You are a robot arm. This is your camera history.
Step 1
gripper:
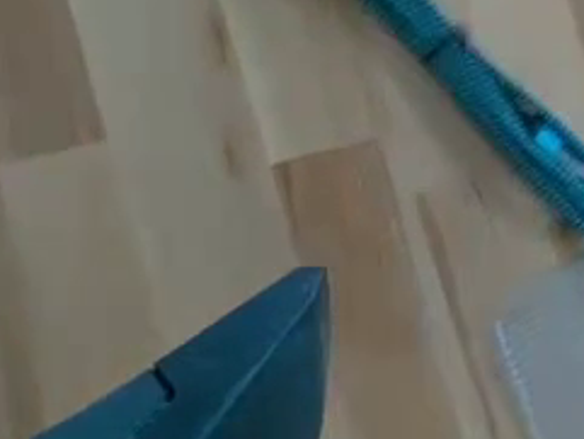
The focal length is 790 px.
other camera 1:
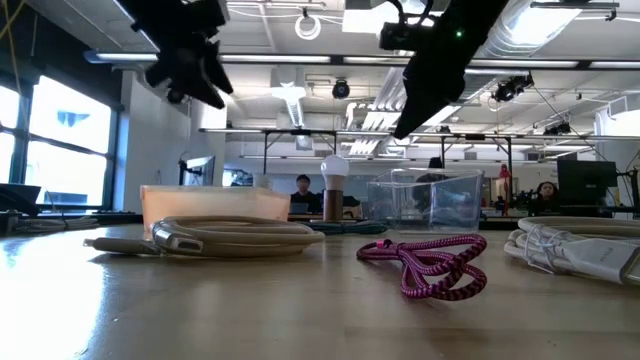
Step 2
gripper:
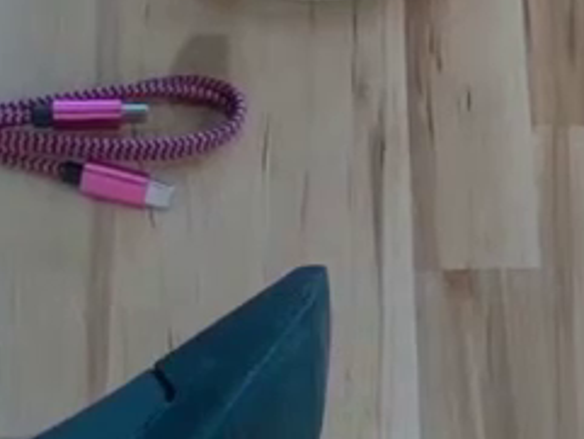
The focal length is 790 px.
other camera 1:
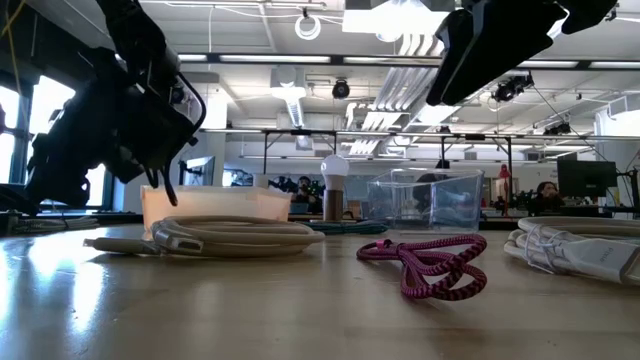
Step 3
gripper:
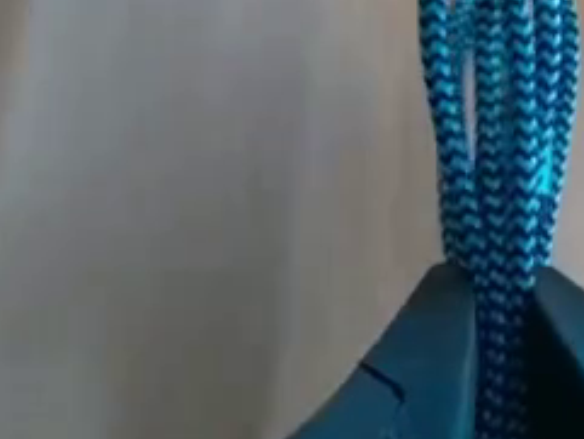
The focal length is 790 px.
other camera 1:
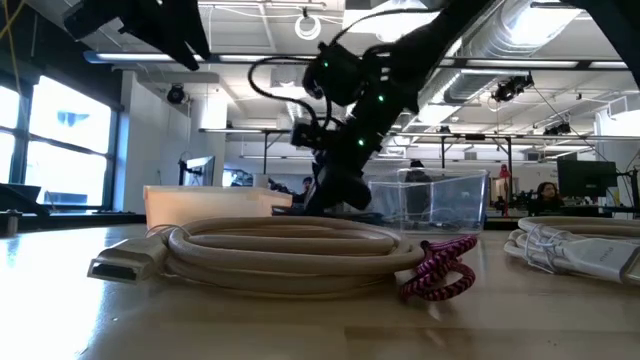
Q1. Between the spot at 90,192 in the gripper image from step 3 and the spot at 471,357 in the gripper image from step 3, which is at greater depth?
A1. the spot at 90,192 in the gripper image from step 3

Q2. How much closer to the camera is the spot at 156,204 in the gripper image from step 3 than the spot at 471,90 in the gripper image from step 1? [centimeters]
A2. 14 cm

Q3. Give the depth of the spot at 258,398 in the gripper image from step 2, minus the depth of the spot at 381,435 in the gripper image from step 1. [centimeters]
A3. -17 cm

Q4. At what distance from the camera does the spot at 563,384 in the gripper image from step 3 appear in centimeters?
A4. 8 cm

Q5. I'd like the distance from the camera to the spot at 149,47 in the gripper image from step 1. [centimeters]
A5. 25 cm

